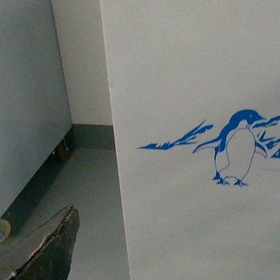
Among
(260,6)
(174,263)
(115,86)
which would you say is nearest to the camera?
(260,6)

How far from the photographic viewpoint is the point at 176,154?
0.45 m

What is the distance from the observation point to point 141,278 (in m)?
0.61

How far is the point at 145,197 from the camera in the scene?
50.0 cm

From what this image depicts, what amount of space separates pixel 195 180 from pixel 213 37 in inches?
8.00

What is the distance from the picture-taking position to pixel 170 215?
50.4cm

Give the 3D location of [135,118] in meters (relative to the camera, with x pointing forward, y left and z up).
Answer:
(0.438, 0.005, 0.029)

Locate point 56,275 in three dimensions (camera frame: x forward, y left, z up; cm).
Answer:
(8.7, 2.3, -3.7)

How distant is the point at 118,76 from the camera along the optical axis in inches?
16.36

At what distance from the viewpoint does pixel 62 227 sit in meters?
0.09

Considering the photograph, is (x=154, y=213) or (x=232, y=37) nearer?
(x=232, y=37)

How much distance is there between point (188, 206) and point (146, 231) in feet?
0.32

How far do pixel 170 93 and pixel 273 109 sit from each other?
0.13 metres

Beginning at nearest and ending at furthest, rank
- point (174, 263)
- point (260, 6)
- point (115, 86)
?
1. point (260, 6)
2. point (115, 86)
3. point (174, 263)

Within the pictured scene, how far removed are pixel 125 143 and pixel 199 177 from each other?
0.12 m

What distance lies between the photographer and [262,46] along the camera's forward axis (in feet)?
1.16

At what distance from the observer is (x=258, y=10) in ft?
1.11

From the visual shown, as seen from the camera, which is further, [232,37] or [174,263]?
[174,263]

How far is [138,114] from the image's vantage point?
43.3cm

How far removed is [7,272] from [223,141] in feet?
1.23

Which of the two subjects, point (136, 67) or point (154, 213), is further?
point (154, 213)

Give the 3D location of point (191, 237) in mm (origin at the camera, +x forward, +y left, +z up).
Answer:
(517, -88, -164)

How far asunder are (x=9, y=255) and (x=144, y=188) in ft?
1.38
